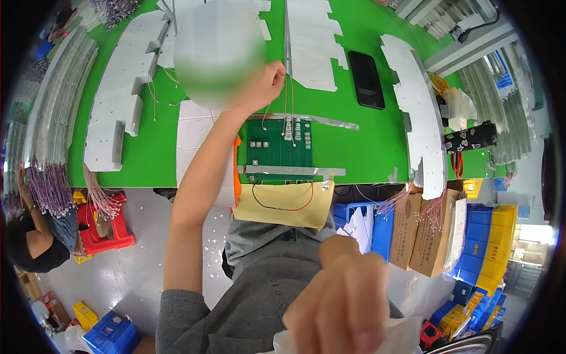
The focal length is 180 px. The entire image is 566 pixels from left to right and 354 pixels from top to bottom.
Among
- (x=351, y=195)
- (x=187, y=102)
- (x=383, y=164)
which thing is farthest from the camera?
(x=351, y=195)

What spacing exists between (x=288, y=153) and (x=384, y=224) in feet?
3.25

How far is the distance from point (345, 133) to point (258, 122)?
0.571 ft

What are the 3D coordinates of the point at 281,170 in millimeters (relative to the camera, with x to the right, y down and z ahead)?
(4, -16, 319)

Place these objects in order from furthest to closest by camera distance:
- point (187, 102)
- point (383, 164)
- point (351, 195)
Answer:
1. point (351, 195)
2. point (383, 164)
3. point (187, 102)

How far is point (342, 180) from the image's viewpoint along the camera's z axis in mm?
341

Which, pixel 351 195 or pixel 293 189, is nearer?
pixel 293 189

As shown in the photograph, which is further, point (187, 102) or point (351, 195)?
point (351, 195)

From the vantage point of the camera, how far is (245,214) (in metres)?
0.36

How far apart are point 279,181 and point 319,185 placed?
75 mm

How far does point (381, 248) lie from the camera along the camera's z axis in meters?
1.00

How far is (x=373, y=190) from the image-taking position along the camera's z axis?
3.784 ft

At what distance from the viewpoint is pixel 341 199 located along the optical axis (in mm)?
1087

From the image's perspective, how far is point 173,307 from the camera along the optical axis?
16.0cm

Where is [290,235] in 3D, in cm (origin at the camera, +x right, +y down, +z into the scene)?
(2.9, 14.7, 46.0)

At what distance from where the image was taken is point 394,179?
36.0 centimetres

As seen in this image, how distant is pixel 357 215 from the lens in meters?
0.98

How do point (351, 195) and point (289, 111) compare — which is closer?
point (289, 111)

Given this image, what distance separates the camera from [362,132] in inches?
13.87

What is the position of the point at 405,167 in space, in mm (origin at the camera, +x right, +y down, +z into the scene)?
(308, -29, 364)

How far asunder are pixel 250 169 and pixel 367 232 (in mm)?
1065

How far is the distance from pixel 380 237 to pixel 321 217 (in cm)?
90.5

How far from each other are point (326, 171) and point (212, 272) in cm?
102.7
